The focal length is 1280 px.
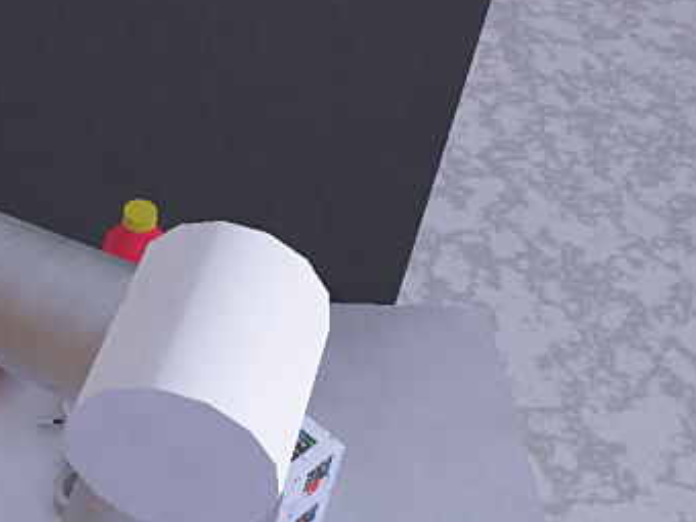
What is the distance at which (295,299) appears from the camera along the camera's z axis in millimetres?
647

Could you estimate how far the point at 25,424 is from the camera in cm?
113.3

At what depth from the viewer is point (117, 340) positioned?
0.61 metres

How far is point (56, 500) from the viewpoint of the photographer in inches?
41.86

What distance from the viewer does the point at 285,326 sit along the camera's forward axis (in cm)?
63.2

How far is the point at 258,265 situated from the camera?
64.3cm

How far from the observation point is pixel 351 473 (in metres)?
1.17

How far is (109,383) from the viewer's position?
58.4cm

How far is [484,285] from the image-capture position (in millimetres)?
2638
